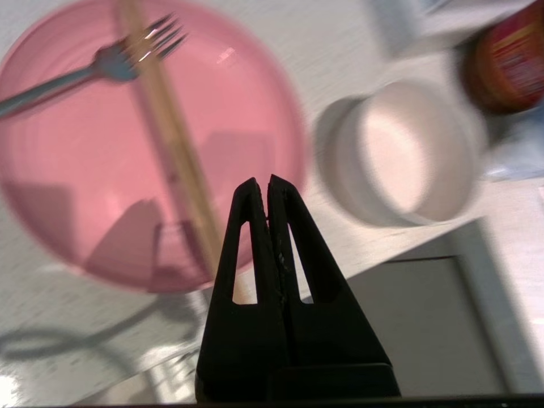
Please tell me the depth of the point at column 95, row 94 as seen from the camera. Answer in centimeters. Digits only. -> 25.0
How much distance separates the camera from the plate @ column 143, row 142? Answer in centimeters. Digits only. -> 25.7
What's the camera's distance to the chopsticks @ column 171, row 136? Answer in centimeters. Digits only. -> 25.1
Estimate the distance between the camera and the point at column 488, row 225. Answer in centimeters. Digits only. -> 38.6
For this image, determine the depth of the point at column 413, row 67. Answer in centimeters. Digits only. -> 38.1
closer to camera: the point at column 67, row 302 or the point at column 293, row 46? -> point at column 67, row 302
